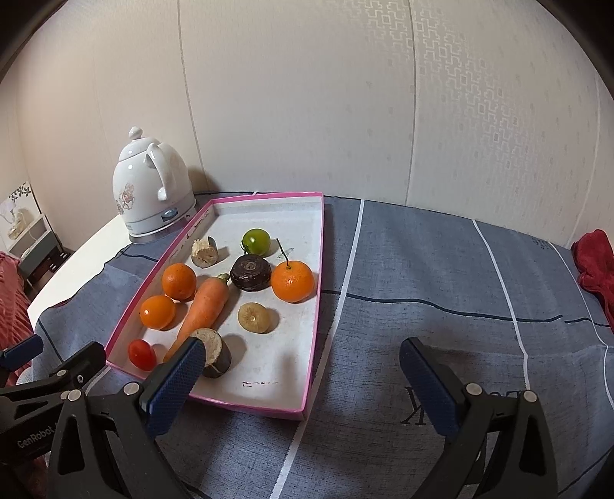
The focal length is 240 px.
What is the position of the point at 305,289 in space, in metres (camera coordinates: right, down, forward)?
(0.002, 0.018, 0.207)

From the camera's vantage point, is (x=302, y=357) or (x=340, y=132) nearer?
(x=302, y=357)

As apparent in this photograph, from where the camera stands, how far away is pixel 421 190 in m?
0.326

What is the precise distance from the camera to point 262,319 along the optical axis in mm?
186

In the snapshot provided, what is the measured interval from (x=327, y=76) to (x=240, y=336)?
35.1 cm

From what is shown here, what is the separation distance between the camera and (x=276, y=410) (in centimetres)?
12.0

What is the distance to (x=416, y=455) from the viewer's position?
0.352 ft

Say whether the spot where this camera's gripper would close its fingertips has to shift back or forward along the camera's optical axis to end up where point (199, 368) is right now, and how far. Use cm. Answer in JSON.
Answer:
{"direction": "back", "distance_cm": 3.3}

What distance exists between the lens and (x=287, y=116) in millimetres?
314

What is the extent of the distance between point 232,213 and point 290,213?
98 millimetres

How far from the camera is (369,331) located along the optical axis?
0.191 meters

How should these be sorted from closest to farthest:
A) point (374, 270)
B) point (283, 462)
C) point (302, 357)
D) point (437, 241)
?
point (283, 462) → point (302, 357) → point (374, 270) → point (437, 241)

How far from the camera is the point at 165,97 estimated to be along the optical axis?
12.62 inches

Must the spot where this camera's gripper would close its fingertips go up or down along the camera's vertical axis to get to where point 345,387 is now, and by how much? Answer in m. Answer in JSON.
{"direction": "down", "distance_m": 0.050}

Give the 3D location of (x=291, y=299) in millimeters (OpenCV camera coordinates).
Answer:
(-11, 28, 212)

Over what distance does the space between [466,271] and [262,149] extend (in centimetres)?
36.1

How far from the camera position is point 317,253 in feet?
0.895

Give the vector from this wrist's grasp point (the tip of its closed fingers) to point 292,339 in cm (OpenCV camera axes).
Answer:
(-1.0, 2.2, 6.1)

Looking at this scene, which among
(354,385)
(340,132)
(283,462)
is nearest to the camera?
(283,462)

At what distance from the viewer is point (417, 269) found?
0.796 ft

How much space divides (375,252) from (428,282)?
7.2 cm

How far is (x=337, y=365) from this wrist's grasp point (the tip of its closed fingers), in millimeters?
61

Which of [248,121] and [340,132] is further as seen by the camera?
[248,121]

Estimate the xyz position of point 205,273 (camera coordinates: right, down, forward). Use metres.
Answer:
(-0.115, 0.006, 0.263)

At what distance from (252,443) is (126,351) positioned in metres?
0.153

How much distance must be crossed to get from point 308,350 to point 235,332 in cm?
6.7
